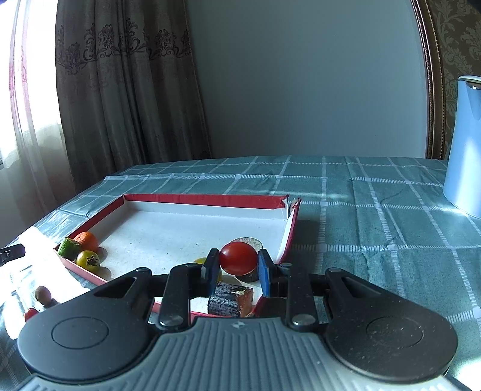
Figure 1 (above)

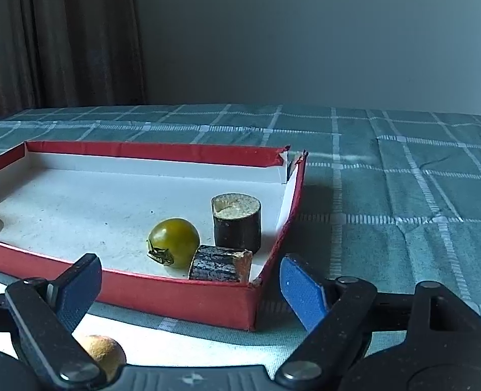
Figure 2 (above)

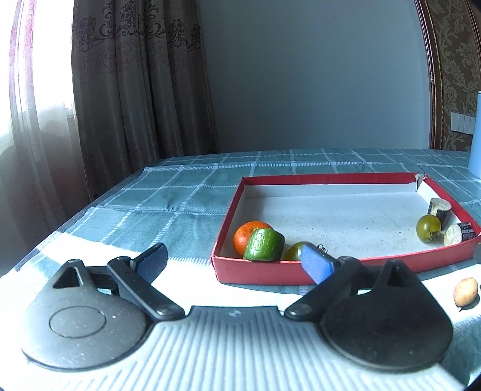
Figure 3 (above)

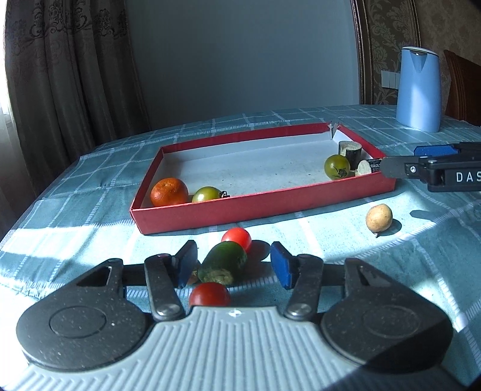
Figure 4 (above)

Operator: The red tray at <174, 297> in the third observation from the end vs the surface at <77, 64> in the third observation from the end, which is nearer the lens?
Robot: The red tray at <174, 297> in the third observation from the end
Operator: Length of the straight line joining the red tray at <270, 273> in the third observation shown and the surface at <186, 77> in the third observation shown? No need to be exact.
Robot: 116 cm
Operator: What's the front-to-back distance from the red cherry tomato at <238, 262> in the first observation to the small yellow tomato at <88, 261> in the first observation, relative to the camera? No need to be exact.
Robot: 10 cm
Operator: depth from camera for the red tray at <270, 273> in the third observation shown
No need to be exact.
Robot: 18 cm
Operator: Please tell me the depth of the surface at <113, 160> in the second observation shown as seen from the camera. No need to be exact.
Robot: 39 cm
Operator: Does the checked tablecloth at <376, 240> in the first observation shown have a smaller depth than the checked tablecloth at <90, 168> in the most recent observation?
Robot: Yep
